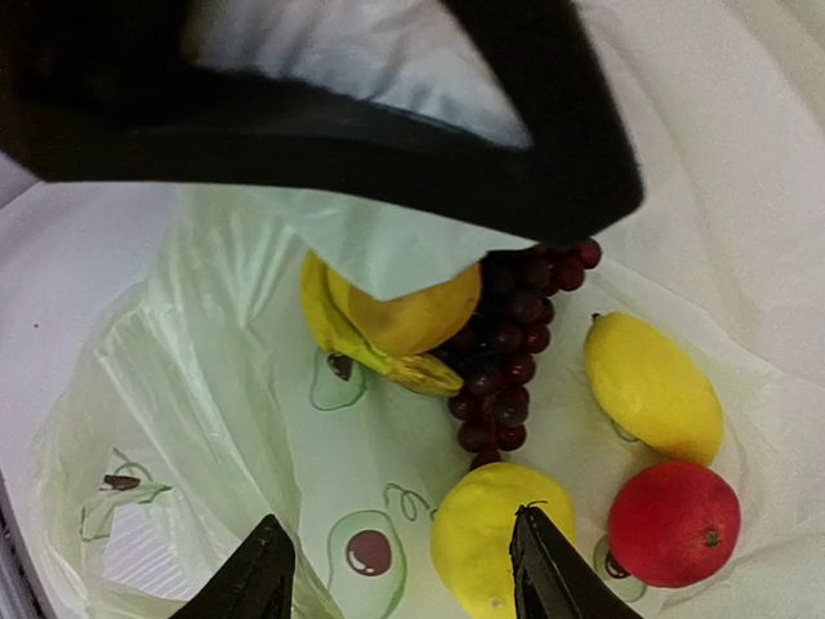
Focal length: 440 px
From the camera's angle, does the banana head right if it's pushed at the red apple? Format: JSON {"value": "yes"}
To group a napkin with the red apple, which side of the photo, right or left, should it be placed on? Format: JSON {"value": "right"}
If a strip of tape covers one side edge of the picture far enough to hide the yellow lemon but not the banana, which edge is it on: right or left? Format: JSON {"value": "right"}
